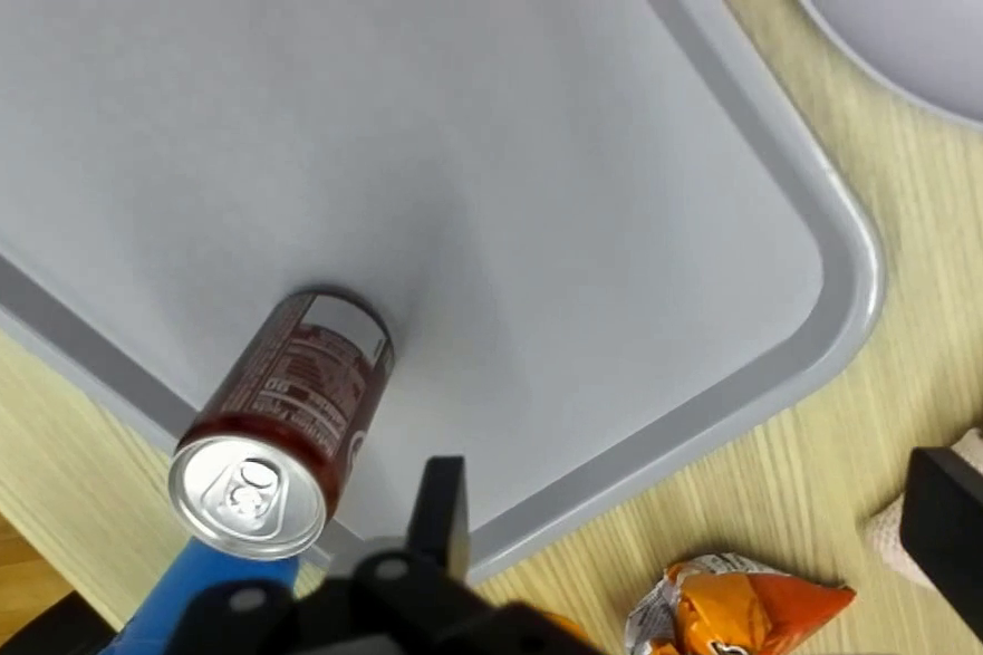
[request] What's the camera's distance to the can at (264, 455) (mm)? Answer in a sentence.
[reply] The estimated depth of the can at (264, 455) from the camera is 261 mm.
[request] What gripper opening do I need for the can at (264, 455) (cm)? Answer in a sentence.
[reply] In reality, the can at (264, 455) is 5.4 cm wide.
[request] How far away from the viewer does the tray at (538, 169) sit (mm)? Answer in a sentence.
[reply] The depth of the tray at (538, 169) is 308 mm.
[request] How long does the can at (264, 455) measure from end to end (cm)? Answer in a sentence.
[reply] At its longest, the can at (264, 455) measures roughly 11.1 cm.
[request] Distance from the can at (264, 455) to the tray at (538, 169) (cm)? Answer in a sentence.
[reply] A string stretched from the tray at (538, 169) to the can at (264, 455) would measure 14.5 cm.
